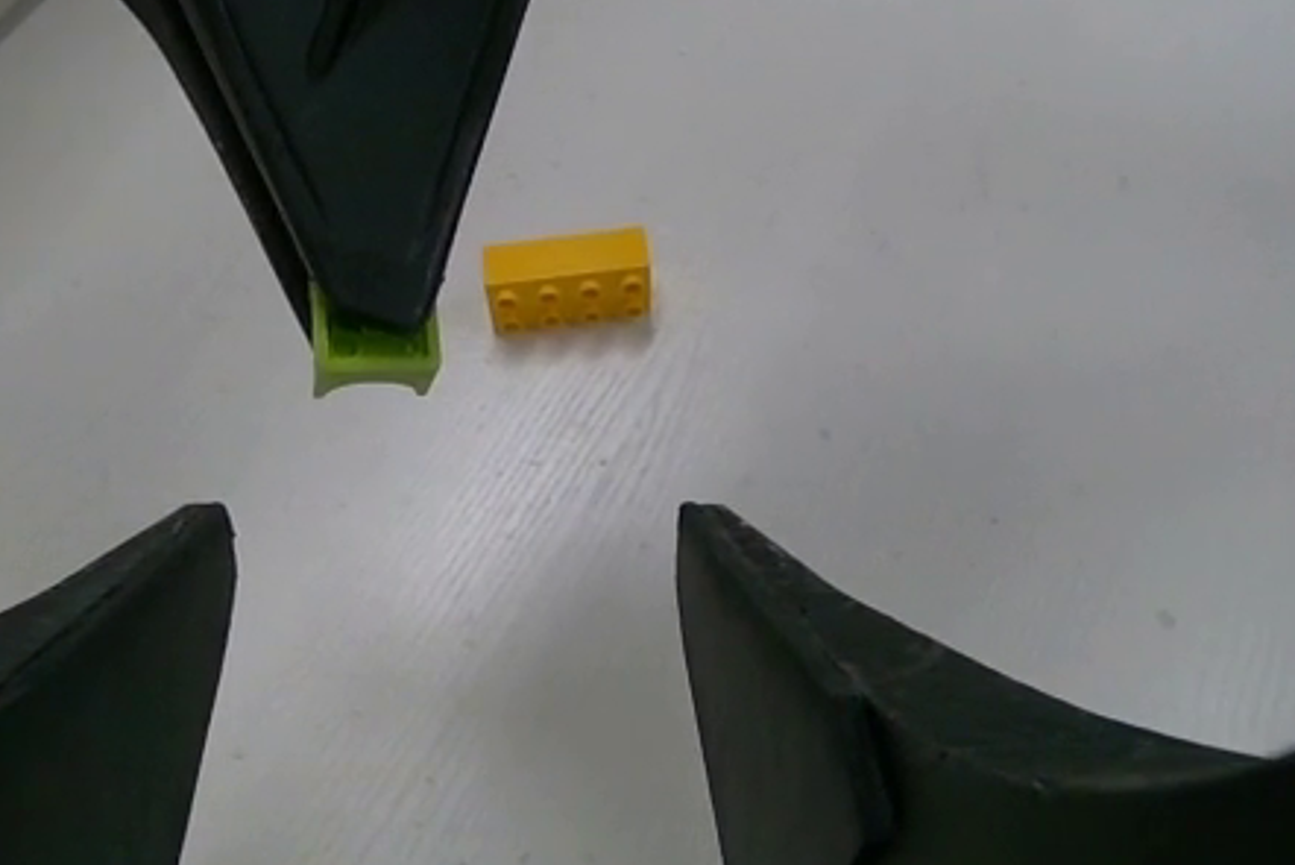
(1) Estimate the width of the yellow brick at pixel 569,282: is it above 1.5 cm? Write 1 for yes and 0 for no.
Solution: 1
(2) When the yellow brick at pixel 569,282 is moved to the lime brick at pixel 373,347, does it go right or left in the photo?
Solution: left
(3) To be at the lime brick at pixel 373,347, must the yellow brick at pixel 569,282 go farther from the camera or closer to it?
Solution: closer
